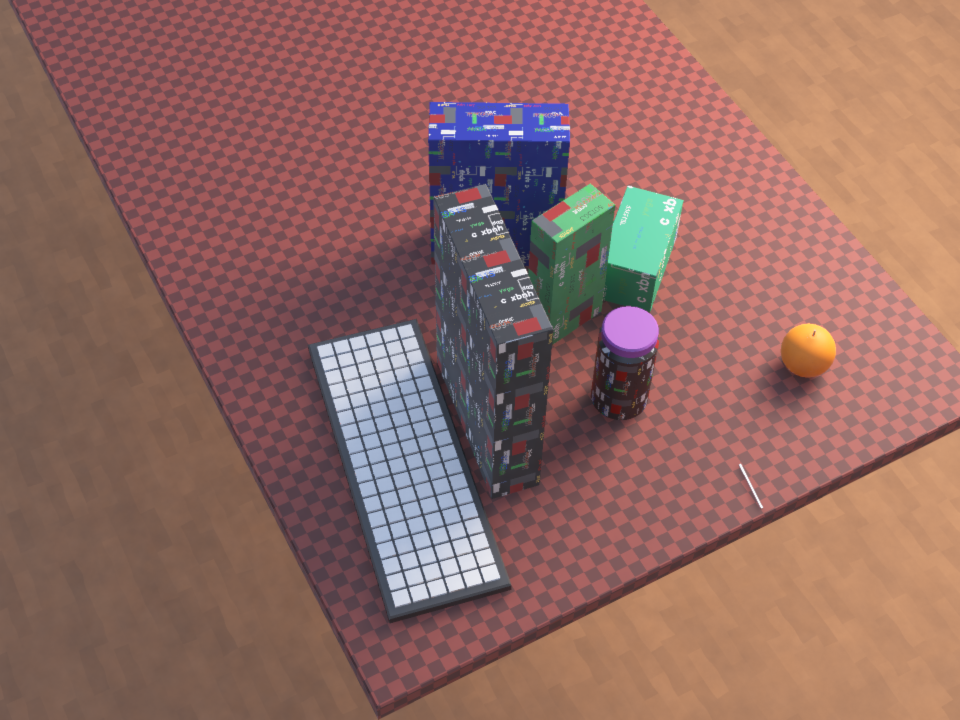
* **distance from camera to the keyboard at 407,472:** 1.53 meters.
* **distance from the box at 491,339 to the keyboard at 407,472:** 0.27 meters.
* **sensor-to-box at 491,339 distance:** 1.32 meters.
